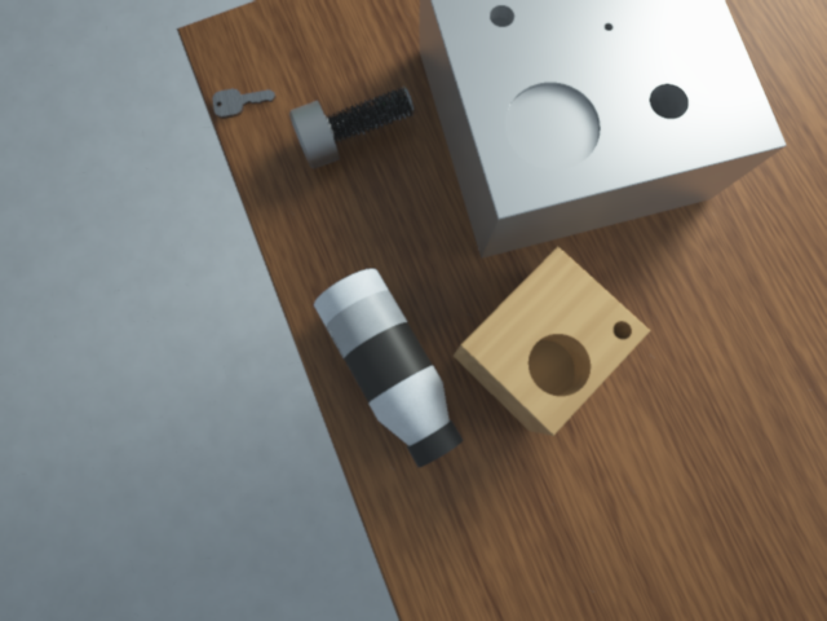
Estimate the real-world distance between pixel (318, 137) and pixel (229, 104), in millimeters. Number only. 86
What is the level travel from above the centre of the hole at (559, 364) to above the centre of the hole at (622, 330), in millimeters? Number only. 38
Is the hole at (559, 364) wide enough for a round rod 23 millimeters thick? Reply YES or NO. YES
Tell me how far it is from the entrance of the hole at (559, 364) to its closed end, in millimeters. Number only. 28
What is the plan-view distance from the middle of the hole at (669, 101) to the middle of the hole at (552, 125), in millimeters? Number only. 65
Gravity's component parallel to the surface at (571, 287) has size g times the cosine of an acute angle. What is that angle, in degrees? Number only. 90
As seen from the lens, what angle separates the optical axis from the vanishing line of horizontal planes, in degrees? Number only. 79
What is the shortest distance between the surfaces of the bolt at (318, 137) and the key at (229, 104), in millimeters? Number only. 31
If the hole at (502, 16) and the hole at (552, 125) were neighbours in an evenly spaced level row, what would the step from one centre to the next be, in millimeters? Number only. 71
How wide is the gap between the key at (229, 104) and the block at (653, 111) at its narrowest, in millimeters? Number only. 105
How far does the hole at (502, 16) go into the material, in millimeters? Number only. 10
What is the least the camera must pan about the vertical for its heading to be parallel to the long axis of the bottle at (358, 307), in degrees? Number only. 29
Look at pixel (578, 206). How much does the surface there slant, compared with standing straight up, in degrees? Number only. 0
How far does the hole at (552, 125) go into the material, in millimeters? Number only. 3
